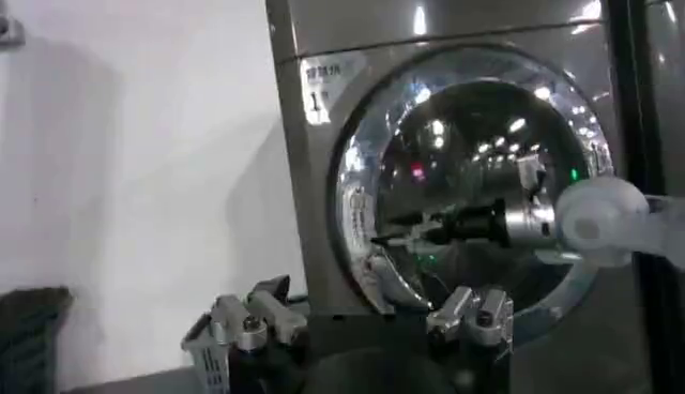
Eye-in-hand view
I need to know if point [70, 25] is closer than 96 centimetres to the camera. no
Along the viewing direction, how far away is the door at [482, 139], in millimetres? The camera is 661 millimetres from the door at [482, 139].
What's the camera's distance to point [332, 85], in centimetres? Maybe 64.2 centimetres.
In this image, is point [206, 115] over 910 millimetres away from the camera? yes
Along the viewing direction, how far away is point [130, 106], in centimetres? It's 130.7 centimetres away.
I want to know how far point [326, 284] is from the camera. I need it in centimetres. It's 66.5 centimetres away.
